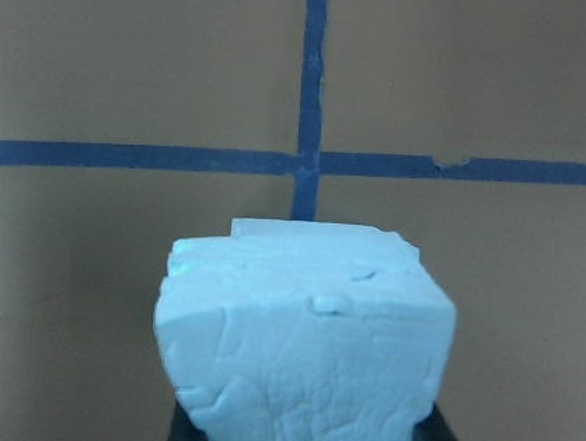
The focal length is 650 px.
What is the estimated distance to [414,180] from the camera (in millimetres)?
276

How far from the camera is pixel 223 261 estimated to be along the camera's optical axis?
0.162 meters

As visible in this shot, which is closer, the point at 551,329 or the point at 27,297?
the point at 27,297

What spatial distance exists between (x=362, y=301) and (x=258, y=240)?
4.3cm

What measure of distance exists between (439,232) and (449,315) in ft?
0.457

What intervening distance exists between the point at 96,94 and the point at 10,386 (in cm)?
12.4

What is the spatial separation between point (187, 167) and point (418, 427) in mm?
154

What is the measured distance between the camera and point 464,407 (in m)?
0.293

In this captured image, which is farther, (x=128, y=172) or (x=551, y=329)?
(x=551, y=329)

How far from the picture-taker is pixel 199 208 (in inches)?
10.39

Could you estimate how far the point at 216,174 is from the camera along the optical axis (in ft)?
0.863

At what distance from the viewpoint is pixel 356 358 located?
5.69 inches

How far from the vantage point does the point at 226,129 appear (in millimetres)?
261

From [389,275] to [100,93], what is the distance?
0.497 feet

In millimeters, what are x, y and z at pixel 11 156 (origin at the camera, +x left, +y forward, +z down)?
(111, 250, -25)

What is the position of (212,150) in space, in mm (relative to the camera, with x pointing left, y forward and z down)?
(33, 262, -28)

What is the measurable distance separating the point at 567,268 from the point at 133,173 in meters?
0.190

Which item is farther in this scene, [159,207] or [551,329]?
[551,329]

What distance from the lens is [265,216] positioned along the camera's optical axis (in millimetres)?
268

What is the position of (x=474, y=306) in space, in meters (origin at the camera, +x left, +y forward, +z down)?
(-0.078, 0.287, 0.037)

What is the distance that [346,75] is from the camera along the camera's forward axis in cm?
26.5
